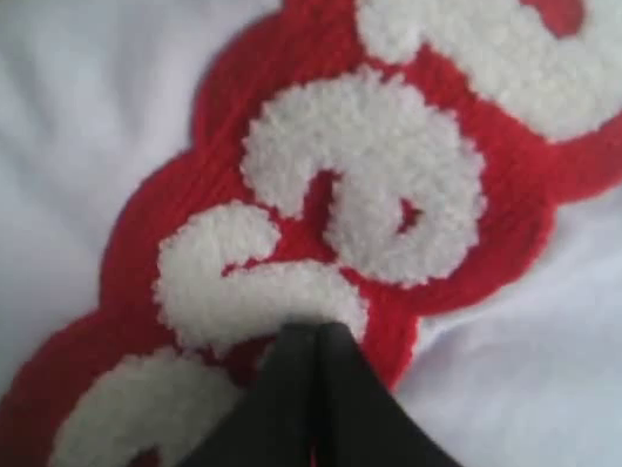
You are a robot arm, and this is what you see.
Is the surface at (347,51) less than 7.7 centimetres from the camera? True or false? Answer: False.
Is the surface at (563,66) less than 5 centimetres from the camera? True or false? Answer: False.
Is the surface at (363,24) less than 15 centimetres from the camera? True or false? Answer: True.
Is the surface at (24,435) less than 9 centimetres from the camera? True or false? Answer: False.
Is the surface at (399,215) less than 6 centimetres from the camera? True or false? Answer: False.
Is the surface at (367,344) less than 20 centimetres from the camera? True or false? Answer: True.
